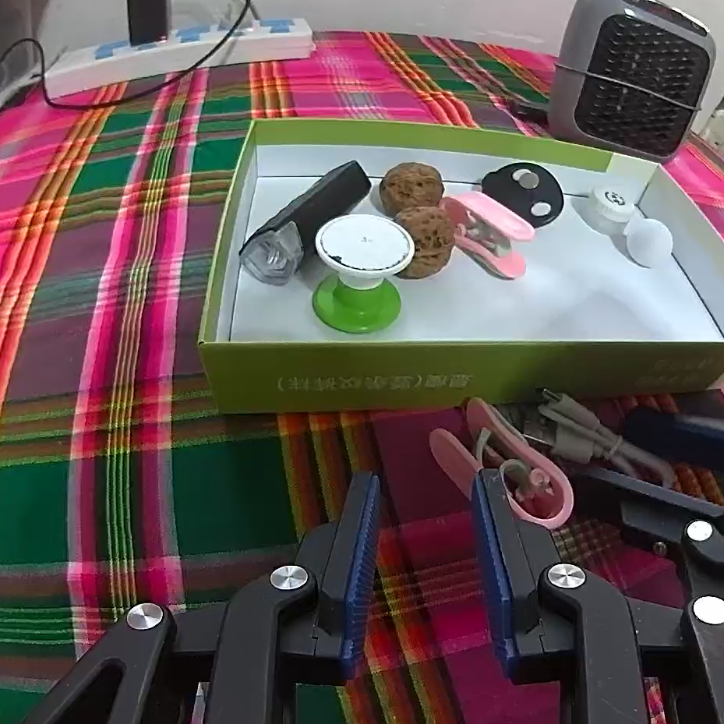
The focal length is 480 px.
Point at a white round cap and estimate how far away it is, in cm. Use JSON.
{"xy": [366, 248], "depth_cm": 15.8}
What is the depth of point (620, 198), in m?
0.246
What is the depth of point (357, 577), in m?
0.079
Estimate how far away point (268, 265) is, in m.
0.176
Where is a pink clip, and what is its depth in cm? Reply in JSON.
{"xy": [487, 227], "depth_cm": 20.5}
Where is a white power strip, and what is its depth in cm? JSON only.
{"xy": [84, 69], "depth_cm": 28.0}
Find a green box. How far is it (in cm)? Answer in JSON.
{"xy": [318, 372], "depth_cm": 13.6}
